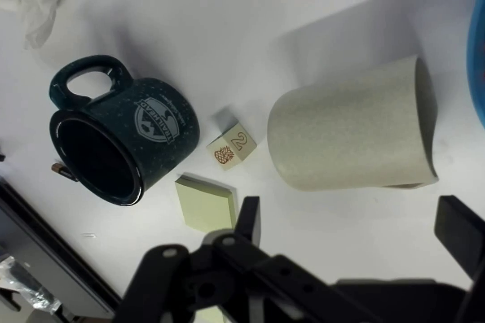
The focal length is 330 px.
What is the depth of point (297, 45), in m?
0.253
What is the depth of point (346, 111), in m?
0.197
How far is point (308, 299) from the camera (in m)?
0.080
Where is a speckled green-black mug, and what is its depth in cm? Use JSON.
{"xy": [125, 133], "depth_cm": 27.8}
